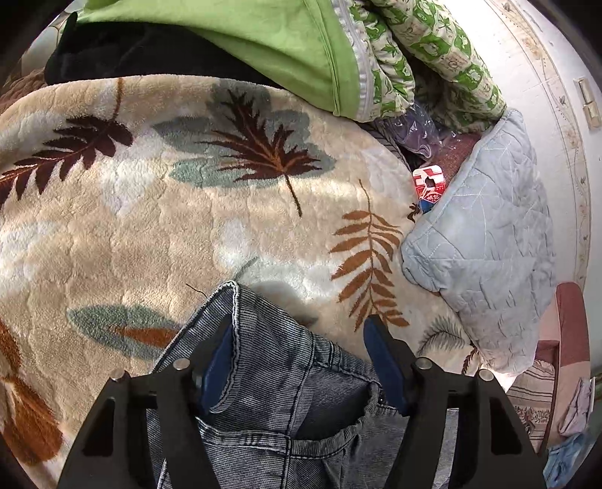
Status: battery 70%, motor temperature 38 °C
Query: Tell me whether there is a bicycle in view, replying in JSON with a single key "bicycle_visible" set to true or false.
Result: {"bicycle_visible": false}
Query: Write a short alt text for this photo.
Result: A two-jawed gripper reaches toward dark denim lying on a beige blanket with a leaf pattern.
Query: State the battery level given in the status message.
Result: The battery level is 70%.
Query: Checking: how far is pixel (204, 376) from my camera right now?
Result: 2.7 inches
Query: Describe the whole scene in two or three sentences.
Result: A dark gripper is positioned over a piece of dark denim clothing on a beige blanket decorated with brown and grey-green leaves. Beyond it are a bright green fabric item, a green-and-white patterned cloth and a pale blue-grey quilted item. A pale floor and more fabrics are visible on the right.
